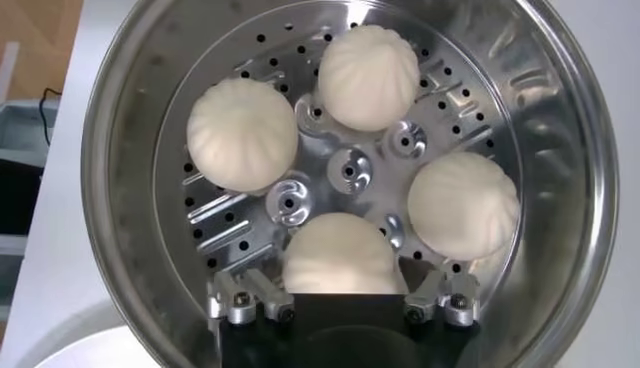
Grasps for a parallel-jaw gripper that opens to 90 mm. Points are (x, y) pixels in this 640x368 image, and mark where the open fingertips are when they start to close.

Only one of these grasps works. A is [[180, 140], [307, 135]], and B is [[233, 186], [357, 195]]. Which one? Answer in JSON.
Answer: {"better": "A", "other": "finger_hits_object"}

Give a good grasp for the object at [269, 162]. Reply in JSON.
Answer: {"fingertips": [[221, 197], [266, 80]]}

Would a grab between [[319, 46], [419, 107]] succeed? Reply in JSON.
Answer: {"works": true}

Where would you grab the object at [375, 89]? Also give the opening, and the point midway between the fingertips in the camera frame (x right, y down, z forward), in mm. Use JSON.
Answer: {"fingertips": [[311, 54], [420, 110]], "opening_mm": 90, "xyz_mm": [31, -76, 240]}

